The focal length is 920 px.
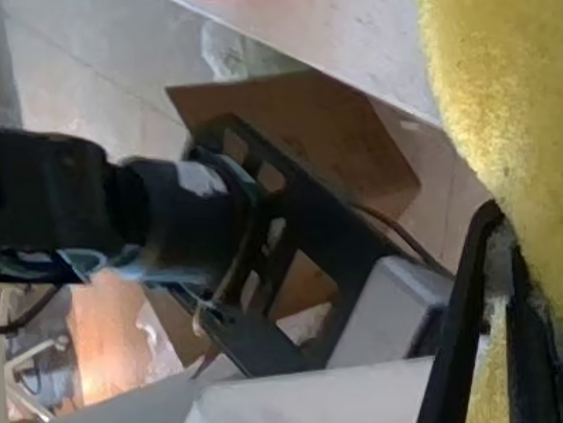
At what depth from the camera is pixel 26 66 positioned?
3.451 meters

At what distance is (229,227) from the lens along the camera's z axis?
67.5 centimetres

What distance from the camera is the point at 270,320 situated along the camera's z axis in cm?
67.5

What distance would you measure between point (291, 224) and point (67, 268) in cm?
15.7

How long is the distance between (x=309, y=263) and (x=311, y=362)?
0.077 m

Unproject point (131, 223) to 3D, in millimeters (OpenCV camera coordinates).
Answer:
(-96, 9, 633)

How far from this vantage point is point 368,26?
542mm

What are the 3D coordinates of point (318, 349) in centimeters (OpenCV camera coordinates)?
(2.6, 9.5, 62.9)

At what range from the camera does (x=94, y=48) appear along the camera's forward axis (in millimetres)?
2960

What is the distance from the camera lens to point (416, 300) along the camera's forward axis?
1.854 ft

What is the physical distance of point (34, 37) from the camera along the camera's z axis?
3331 mm

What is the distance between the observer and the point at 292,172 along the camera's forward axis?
67.5 cm

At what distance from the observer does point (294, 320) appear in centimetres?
67.6

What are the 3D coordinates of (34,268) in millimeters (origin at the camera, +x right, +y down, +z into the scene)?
(-144, 36, 583)
